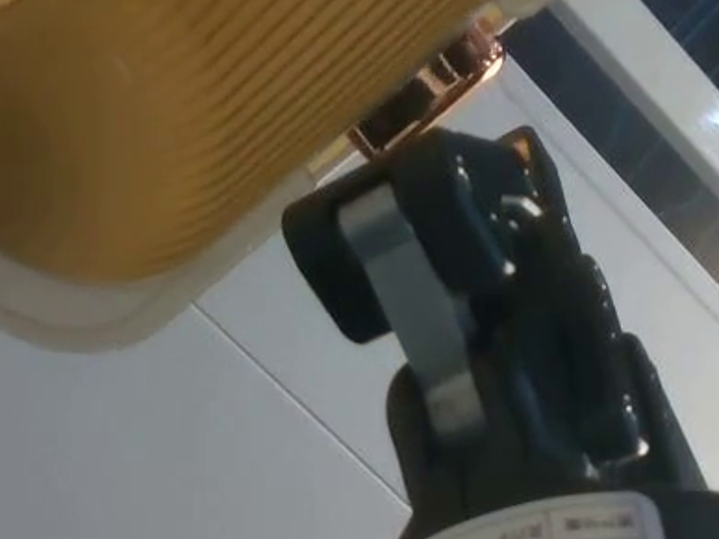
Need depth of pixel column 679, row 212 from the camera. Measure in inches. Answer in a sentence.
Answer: The camera is separated from pixel column 679, row 212 by 80.8 inches.
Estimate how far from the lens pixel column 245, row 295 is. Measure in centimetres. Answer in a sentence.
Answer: Along the camera's viewing axis, pixel column 245, row 295 is 124.5 centimetres out.
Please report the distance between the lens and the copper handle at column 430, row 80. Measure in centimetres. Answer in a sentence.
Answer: The range from the camera to the copper handle at column 430, row 80 is 29.1 centimetres.
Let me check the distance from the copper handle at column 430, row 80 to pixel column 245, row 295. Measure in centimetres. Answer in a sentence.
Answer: The estimated distance from pixel column 245, row 295 to the copper handle at column 430, row 80 is 96.7 centimetres.
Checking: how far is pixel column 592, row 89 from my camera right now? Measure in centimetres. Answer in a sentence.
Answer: Looking through the camera, pixel column 592, row 89 is about 195.9 centimetres away.
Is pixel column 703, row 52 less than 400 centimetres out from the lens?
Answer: Yep
